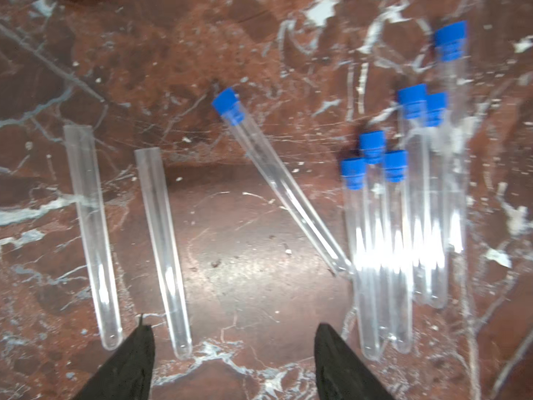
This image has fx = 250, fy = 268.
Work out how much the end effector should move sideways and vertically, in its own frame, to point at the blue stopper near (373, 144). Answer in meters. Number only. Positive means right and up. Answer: (0.097, 0.043)
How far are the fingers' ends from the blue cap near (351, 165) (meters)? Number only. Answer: 0.132
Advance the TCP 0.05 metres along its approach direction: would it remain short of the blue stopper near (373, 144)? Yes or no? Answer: Yes
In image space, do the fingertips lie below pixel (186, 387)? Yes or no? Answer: No
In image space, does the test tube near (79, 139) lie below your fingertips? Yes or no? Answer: No
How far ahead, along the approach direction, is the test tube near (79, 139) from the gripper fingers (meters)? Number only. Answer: 0.097
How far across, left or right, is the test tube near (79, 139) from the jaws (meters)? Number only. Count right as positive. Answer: -0.100
